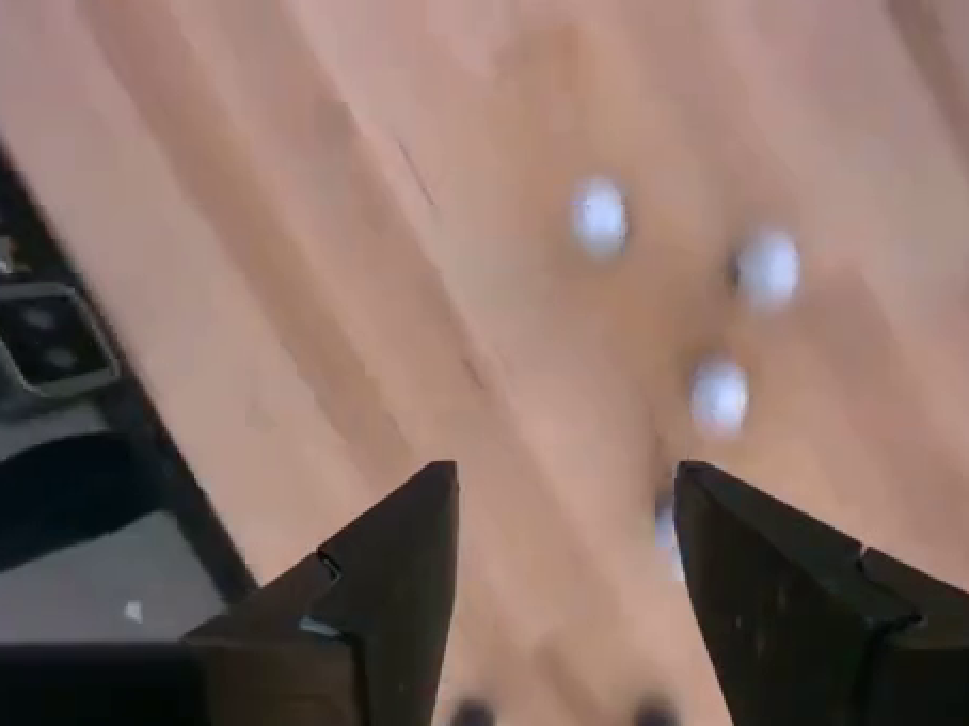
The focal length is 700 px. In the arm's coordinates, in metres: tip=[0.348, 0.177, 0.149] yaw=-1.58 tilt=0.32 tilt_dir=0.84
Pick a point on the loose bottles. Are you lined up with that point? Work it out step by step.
Loose bottles: pixel (720, 396)
Spot straight below the gripper: (645, 370)
Offset right in the image ≈ 0.025 m
Offset up in the image ≈ -0.002 m
Image right, in the arm's axes = (cos(yaw), sin(yaw)) = (cos(-1.58), sin(-1.58)) = (-0.009, -1.000)
Image up, in the arm's axes = (-sin(yaw), cos(yaw)) = (1.000, -0.009)
Move = offset right * image right + offset up * image up = 0.025 * (-0.009, -1.000) + (-0.002) * (1.000, -0.009) = (-0.002, -0.025) m
Target = tip + move = (0.348, 0.177) + (-0.002, -0.025) = (0.346, 0.152) m
Length of the move = sqrt((-0.002)^2 + (-0.025)^2) = 0.025 m
Lined up (within 0.02 m)? 0.025 >= 0.02, so no
